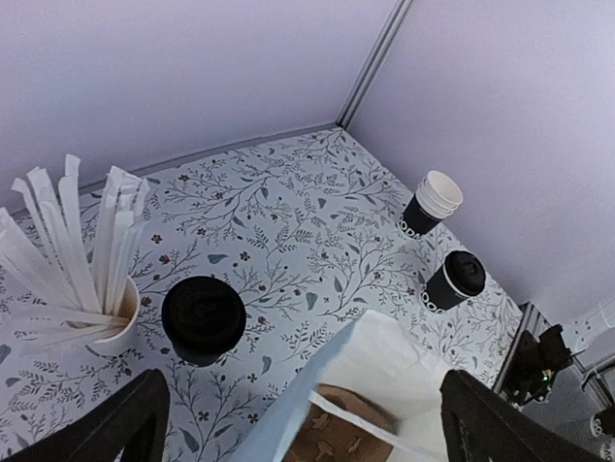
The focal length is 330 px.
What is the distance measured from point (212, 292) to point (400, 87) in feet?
2.36

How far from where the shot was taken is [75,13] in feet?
0.91

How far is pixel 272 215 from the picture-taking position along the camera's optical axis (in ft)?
1.94

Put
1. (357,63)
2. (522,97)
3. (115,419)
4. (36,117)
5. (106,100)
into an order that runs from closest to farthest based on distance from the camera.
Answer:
1. (115,419)
2. (36,117)
3. (106,100)
4. (522,97)
5. (357,63)

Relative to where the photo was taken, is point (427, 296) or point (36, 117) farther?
point (427, 296)

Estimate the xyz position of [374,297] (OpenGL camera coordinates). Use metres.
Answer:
(0.117, -0.116, -0.560)

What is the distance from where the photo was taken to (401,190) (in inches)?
31.60

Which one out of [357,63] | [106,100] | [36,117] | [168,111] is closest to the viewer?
[36,117]

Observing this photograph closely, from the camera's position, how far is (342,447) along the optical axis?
32.8 centimetres

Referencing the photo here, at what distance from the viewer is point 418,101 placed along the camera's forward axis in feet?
2.52

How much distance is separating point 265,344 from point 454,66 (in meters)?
0.72

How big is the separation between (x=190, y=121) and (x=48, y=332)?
0.47m

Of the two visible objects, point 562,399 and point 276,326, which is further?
point 562,399

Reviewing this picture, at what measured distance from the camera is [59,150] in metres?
0.40

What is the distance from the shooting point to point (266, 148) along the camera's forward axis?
71.1cm

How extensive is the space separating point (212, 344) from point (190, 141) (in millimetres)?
442

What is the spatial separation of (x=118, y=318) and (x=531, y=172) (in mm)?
821

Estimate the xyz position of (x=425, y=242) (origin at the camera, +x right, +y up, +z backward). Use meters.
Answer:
(0.263, -0.025, -0.709)

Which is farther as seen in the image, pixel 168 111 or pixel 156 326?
pixel 168 111

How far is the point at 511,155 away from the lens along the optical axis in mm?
653

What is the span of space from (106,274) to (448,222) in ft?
2.61

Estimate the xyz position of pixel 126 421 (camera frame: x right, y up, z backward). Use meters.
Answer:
(-0.047, -0.050, -0.068)

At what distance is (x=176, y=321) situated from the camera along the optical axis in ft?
0.97
